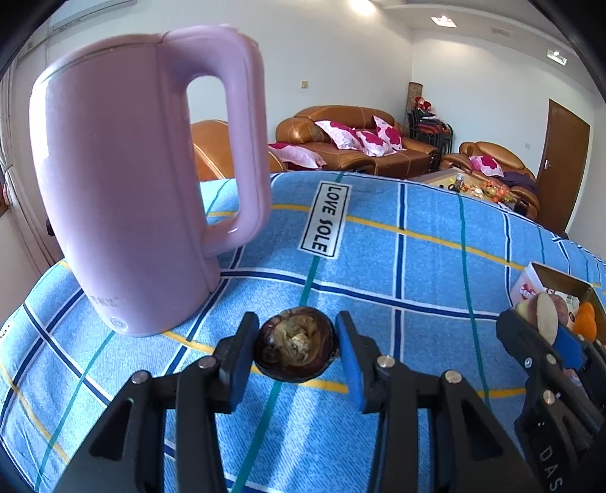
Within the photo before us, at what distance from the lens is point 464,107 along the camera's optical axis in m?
2.403

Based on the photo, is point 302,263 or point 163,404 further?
point 302,263

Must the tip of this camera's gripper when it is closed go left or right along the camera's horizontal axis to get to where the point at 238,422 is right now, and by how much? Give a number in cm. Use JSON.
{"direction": "left", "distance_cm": 3.1}

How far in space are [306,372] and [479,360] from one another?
0.436ft

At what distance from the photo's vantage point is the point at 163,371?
119 millimetres

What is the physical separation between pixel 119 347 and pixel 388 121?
11.412 ft

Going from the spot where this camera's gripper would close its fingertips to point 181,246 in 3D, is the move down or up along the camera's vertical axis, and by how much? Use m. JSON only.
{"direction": "up", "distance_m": 0.043}

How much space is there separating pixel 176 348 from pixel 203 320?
0.094 feet

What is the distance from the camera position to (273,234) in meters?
0.195

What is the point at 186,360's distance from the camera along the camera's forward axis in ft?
0.415

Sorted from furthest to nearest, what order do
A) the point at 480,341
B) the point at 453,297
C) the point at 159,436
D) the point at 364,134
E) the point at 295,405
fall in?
the point at 364,134, the point at 453,297, the point at 480,341, the point at 295,405, the point at 159,436

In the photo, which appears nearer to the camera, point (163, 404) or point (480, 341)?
point (163, 404)

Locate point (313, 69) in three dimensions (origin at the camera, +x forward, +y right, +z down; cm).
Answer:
(190.3, 18.5, -207.2)

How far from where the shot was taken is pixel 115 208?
0.288ft

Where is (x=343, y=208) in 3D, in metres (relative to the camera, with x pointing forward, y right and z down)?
(0.198, 0.041, -0.045)

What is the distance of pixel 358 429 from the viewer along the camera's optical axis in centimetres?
9.4

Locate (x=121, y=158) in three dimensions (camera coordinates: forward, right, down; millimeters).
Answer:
(80, -84, -49)

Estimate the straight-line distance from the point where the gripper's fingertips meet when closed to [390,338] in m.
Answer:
0.066

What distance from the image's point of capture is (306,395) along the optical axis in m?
0.112

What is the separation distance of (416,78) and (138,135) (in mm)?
4697

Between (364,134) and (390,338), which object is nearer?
(390,338)

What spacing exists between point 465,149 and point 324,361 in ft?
12.865

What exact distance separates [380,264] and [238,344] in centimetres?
13.1

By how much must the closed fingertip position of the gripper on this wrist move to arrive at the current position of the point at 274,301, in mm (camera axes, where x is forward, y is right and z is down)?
(32, -15, -5)

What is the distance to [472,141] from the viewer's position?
259.0 cm

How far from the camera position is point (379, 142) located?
2.058 metres

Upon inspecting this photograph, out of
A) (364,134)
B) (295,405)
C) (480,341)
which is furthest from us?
(364,134)
